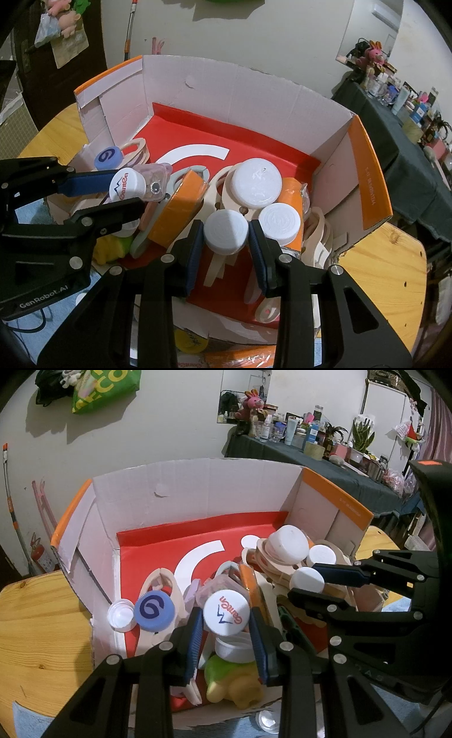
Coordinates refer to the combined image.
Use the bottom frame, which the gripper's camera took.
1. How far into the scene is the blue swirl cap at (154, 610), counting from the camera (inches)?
Approximately 4.4 in
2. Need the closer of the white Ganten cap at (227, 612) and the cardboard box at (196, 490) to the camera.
The white Ganten cap
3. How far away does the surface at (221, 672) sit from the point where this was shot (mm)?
Approximately 97 mm
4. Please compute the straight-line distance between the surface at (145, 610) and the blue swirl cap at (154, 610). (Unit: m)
Approximately 0.007 m
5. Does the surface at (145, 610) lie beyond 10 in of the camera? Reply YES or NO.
NO
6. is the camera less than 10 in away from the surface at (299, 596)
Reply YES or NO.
YES
